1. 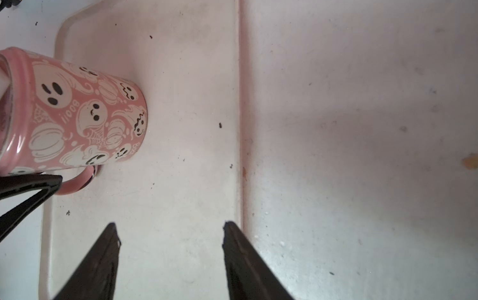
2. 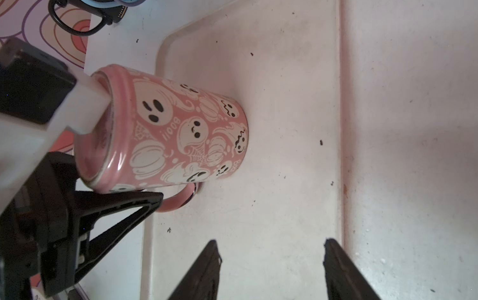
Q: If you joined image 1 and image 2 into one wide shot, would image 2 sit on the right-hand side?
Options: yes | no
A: no
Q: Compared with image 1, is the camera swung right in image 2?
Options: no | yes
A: no
